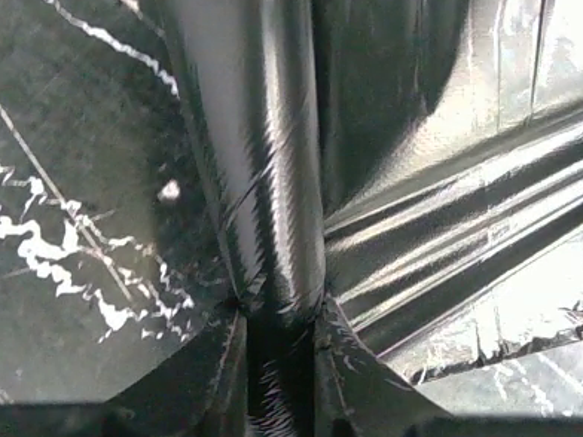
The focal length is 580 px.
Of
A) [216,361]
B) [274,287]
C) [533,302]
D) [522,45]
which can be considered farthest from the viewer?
[533,302]

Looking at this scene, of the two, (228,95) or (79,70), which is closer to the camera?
(228,95)

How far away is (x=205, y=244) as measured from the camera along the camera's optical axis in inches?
5.85

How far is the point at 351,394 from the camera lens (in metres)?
0.08

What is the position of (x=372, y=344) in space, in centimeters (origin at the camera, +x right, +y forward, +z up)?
(2.2, 15.8, -3.4)

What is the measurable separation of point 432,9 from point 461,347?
9.0 cm

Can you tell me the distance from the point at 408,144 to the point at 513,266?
0.05m

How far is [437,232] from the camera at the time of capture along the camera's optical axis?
0.495 feet

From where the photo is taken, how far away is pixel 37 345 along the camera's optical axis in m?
0.15

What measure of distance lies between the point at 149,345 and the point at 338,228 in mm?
59

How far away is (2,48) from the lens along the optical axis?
0.434ft

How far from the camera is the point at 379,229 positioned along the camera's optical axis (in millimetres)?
149

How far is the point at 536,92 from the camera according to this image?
14.2 centimetres

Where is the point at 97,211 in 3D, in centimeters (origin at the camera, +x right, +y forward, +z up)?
(-4.8, 14.4, 0.2)

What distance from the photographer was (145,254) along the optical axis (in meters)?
0.15

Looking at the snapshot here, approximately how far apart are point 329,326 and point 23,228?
8.2 centimetres

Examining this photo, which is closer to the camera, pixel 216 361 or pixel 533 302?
pixel 216 361

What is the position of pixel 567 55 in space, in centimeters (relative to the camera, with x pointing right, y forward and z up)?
(6.6, 14.0, 3.9)

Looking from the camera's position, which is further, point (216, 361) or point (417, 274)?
point (417, 274)

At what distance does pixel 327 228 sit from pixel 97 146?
0.06 metres

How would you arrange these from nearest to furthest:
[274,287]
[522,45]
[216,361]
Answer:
[216,361] < [274,287] < [522,45]

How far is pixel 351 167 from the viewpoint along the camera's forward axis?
5.70 inches

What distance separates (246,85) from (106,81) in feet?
0.16
